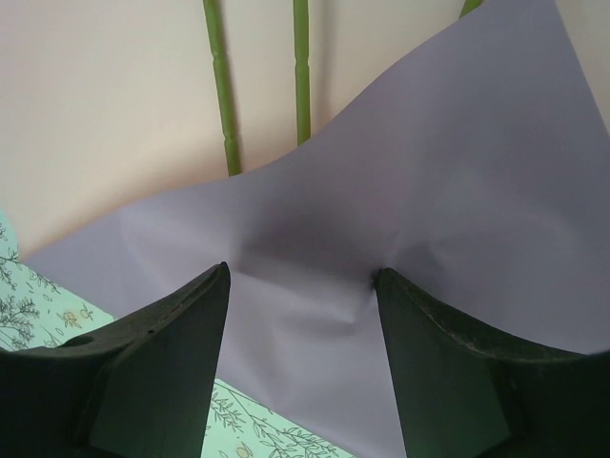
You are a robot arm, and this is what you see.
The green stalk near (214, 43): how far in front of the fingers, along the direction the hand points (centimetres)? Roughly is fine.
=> 7
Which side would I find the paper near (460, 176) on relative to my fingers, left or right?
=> right
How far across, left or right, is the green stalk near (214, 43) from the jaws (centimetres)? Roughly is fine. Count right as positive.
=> -3
